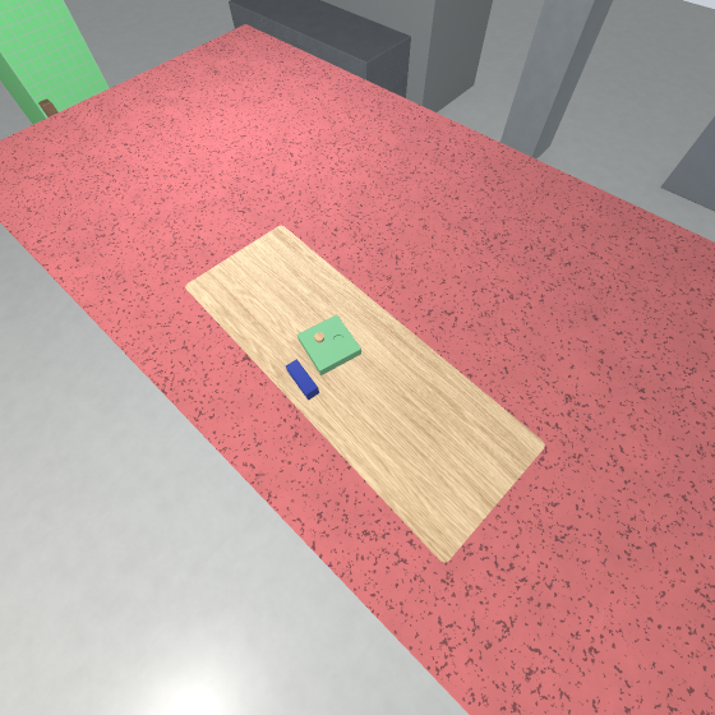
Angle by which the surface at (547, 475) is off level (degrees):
0
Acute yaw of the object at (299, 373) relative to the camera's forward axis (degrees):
34
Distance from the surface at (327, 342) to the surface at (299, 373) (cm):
7.1
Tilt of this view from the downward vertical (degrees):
29
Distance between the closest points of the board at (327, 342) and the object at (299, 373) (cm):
1.8
